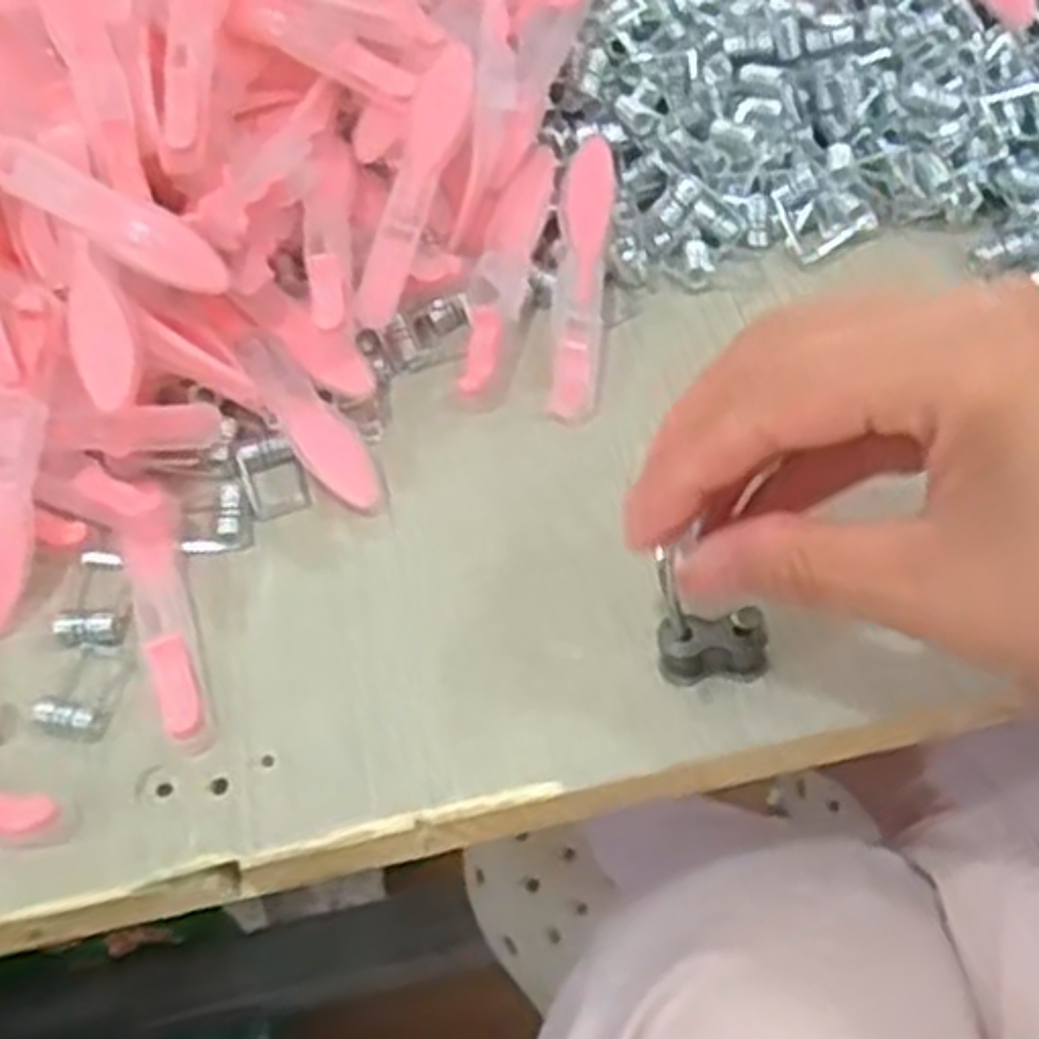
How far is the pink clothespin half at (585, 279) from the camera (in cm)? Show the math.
Opposite edges: (592, 137), (566, 420)
True size ≈ 7.4 cm
Apparent size = √((592 - 566)² + (420 - 137)²) = 284 px
Focal length ≈ 1360 px
Distance from the camera = focal length · true size / apparent size = 1360 · 7.4 / 284 = 35.4 cm
